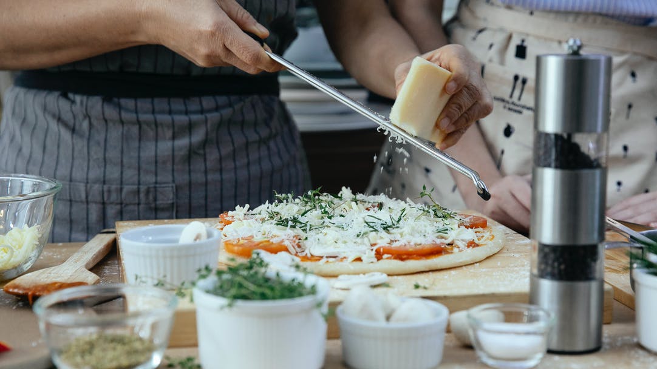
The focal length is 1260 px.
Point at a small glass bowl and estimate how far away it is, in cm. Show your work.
Location: (105, 329)
Edges: (41, 331), (171, 326)
Apparent size = √((171 − 41)² + (331 − 326)²) = 130 px
Actual size ≈ 8.8 cm
Depth = focal length × actual size / apparent size = 1260 × 8.8 / 130 = 85.3 cm
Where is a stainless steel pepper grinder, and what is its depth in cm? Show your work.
Location: (569, 194)
Edges: (569, 351), (571, 39)
Apparent size = √((571 − 569)² + (351 − 39)²) = 312 px
Actual size ≈ 22.5 cm
Depth = focal length × actual size / apparent size = 1260 × 22.5 / 312 = 90.9 cm
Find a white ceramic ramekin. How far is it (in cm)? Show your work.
Location: (262, 333)
Edges: (198, 336), (325, 330)
Apparent size = √((325 − 198)² + (336 − 330)²) = 127 px
Actual size ≈ 8.7 cm
Depth = focal length × actual size / apparent size = 1260 × 8.7 / 127 = 86.3 cm
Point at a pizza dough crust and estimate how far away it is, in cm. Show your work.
Location: (407, 264)
Edges: (226, 256), (501, 247)
Apparent size = √((501 − 226)² + (256 − 247)²) = 275 px
Actual size ≈ 23.7 cm
Depth = focal length × actual size / apparent size = 1260 × 23.7 / 275 = 108.6 cm
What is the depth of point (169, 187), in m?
1.416
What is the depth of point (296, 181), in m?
1.552
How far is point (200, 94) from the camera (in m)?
1.425
